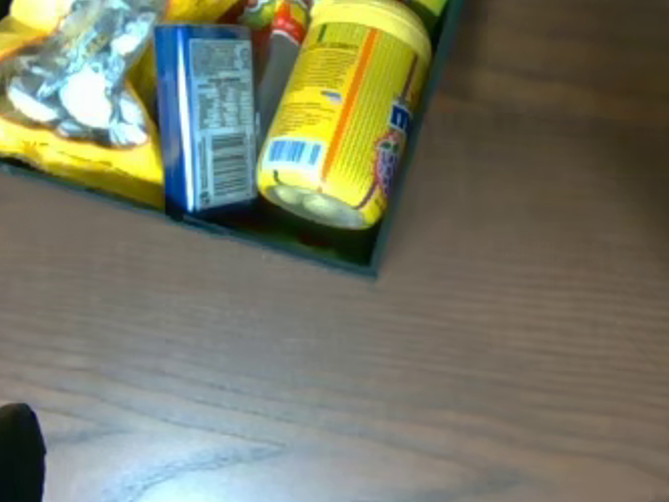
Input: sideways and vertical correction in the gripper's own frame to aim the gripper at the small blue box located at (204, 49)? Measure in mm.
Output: 61 to the left and 23 up
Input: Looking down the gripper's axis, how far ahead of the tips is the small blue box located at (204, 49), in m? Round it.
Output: 0.19
